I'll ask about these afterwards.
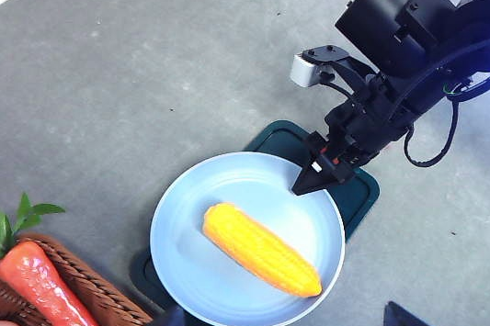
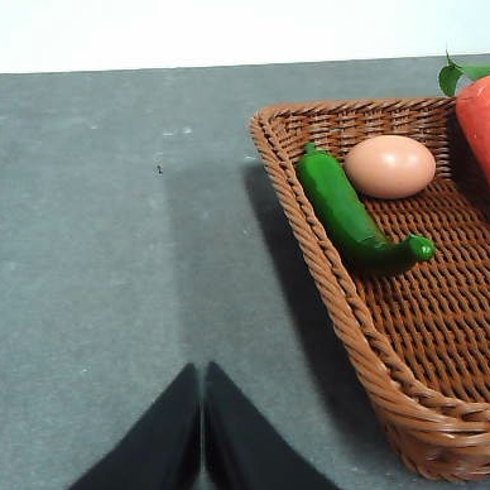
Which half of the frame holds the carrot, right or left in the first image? left
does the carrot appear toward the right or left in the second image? right
